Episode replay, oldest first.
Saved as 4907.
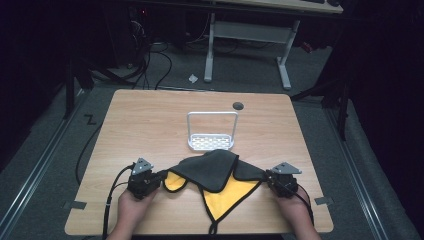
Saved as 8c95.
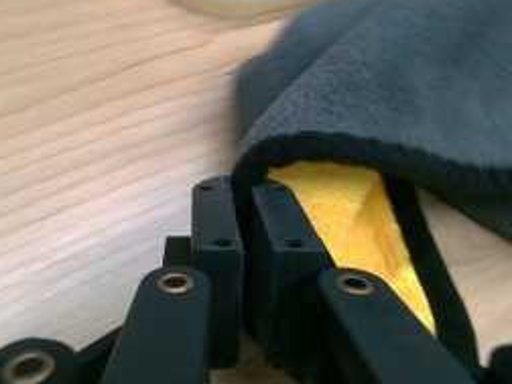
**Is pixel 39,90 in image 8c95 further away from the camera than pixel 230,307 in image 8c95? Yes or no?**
Yes.

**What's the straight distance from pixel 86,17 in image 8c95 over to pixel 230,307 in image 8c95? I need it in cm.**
16 cm.

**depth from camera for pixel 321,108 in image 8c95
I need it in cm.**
12 cm.

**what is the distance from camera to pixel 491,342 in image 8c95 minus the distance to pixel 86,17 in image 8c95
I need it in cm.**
-4 cm.

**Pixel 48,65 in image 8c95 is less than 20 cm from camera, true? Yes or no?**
Yes.

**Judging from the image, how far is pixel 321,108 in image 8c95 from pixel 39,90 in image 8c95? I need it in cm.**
10 cm.

